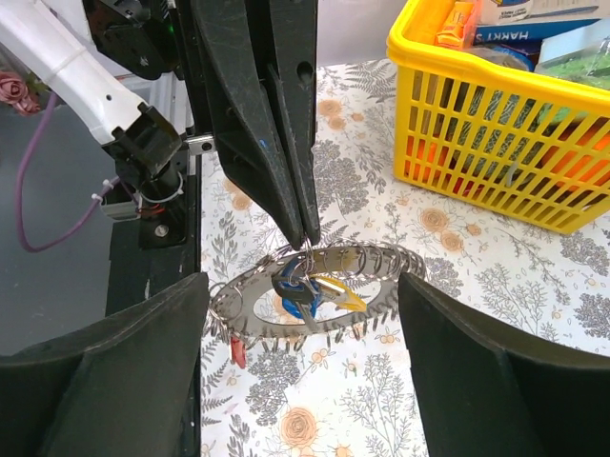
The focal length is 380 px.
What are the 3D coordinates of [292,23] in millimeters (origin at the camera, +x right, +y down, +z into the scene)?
(-6, -93, 165)

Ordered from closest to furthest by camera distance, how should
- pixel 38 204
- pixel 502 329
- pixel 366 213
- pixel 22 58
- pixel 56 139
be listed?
pixel 502 329
pixel 22 58
pixel 366 213
pixel 38 204
pixel 56 139

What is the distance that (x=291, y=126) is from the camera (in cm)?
17.3

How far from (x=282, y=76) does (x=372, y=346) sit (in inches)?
14.24

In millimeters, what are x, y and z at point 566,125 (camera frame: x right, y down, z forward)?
(254, -104, 359)

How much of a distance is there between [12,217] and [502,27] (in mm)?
822

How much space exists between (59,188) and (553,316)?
0.743 meters

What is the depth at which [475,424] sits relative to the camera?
8.2cm

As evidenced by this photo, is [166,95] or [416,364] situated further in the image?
[166,95]

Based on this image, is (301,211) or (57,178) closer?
(301,211)

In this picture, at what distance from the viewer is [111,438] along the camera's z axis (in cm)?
7.7

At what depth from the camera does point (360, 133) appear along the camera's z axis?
63.0cm

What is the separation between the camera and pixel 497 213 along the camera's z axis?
53.7cm

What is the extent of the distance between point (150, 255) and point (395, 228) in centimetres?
35.0

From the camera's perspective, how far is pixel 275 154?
17.2 cm

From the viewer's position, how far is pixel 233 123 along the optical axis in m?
0.197

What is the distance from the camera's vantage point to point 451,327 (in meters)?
0.094

